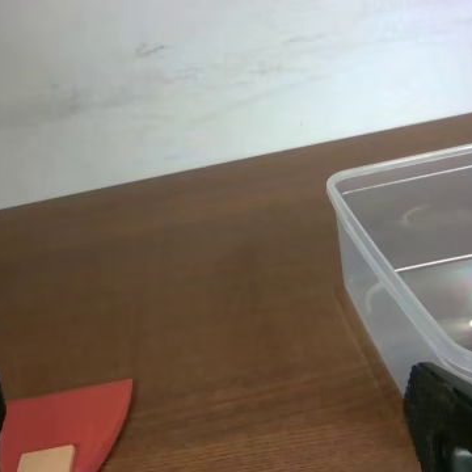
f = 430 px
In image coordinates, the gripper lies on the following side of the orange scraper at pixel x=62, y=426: right.
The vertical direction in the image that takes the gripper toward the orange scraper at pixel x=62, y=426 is down.
